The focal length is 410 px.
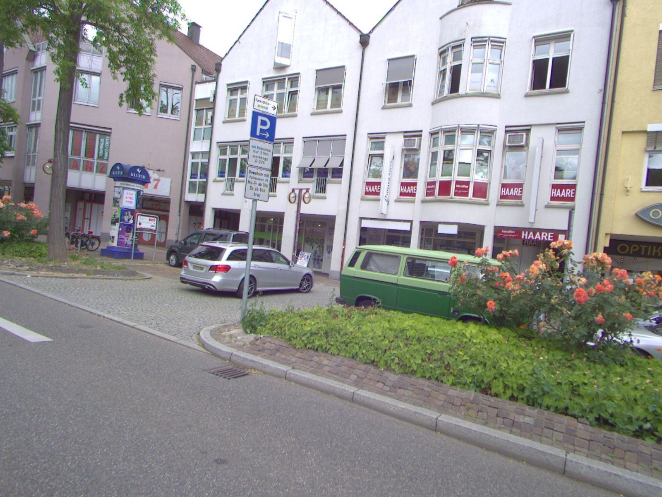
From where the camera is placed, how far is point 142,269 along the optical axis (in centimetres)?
1600

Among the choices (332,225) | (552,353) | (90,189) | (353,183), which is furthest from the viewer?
(90,189)

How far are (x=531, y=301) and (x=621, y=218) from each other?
35.5 ft

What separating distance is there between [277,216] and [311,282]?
12.0 meters

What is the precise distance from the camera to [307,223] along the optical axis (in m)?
24.7

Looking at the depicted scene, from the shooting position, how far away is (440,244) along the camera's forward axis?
23.3 m

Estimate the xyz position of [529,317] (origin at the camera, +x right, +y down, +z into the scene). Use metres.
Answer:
(3.03, 1.00, 6.09)

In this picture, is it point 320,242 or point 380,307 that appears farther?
point 320,242

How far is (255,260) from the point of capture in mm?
12233

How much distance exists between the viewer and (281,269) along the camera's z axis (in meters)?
13.0

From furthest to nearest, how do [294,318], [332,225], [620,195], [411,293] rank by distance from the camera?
[332,225]
[620,195]
[411,293]
[294,318]

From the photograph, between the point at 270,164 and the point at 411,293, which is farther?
the point at 411,293

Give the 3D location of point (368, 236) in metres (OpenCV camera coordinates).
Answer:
(2.08, -0.62, 22.13)

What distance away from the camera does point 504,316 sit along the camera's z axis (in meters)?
6.03

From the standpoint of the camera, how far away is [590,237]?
1428cm

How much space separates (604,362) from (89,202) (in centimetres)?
3298

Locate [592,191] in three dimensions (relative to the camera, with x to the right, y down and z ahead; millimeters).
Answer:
(9456, -1988, 14446)

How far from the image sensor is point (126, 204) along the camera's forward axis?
18.9 m

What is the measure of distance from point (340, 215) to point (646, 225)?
1224cm

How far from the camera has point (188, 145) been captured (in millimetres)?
28388

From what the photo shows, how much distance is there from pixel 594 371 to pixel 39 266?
40.4 ft

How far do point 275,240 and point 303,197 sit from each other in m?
7.74

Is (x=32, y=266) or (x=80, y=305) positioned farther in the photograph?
(x=32, y=266)
